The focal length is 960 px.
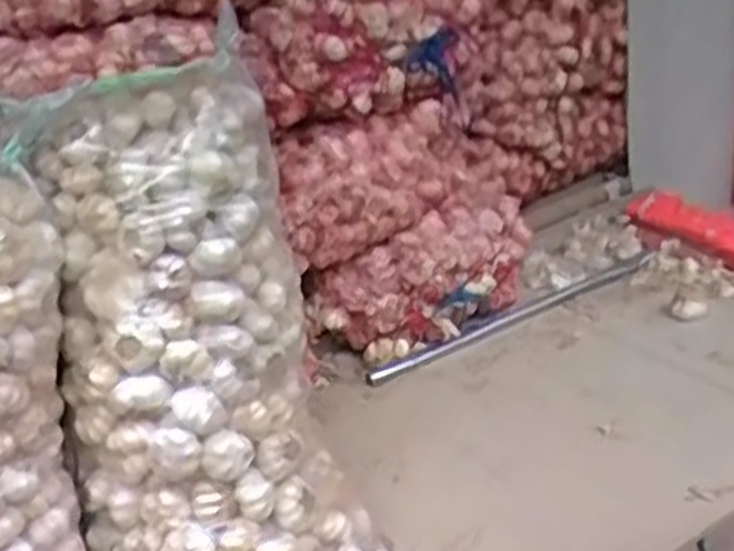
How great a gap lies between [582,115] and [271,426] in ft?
3.62

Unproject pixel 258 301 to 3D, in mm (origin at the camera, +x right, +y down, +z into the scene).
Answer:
(-114, 27, 1011)

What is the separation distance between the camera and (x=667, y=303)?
1531 mm

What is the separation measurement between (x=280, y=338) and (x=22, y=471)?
289mm

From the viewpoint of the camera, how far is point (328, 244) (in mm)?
1336

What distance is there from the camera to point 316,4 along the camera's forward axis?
126.8cm

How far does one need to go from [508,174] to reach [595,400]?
547mm

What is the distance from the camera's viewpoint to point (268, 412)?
1.00 meters

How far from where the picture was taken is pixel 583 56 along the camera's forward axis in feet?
5.83

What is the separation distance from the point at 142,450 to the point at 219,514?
0.337 ft

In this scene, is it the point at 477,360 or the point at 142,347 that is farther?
the point at 477,360

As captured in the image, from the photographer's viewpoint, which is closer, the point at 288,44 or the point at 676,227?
the point at 288,44

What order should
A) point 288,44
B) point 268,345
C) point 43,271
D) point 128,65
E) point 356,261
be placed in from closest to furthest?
1. point 43,271
2. point 268,345
3. point 128,65
4. point 288,44
5. point 356,261

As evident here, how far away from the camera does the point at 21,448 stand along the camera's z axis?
0.90 metres

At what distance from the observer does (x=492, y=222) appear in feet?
4.87

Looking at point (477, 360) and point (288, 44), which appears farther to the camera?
point (477, 360)

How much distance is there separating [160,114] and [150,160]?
0.188 ft

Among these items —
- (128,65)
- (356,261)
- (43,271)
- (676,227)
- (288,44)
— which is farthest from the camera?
(676,227)

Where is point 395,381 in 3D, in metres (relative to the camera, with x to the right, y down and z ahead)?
(0.042, 0.158, 1.421)

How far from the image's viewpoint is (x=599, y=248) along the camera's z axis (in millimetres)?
1766

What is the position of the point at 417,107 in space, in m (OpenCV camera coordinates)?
(0.072, -0.240, 1.385)

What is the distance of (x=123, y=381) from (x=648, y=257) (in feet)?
3.39

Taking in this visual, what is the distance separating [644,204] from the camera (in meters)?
1.82
